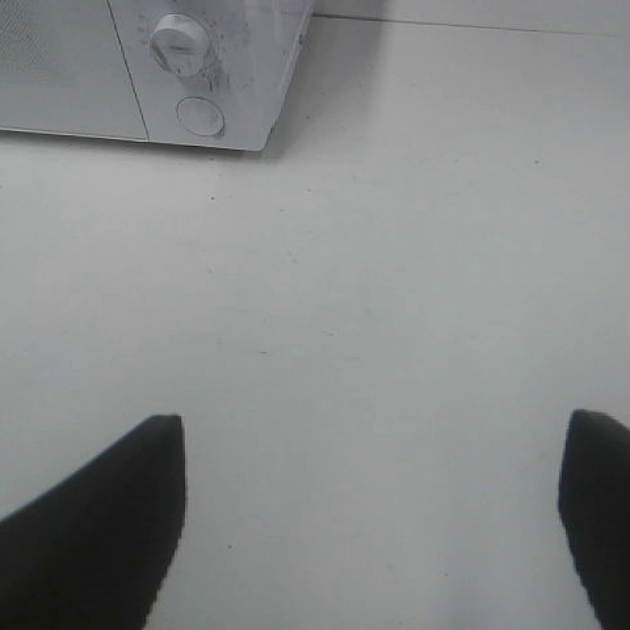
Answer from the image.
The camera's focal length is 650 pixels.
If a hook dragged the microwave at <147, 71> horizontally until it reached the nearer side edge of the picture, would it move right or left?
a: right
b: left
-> b
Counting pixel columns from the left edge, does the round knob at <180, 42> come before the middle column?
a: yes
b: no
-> a
